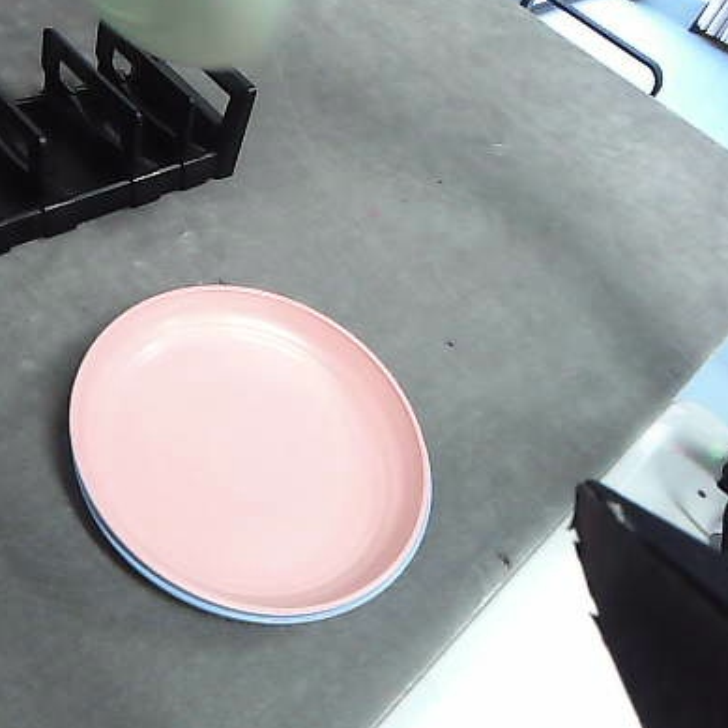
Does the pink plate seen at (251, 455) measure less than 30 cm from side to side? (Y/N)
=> Y.
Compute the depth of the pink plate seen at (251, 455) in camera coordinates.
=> 18.9 in.
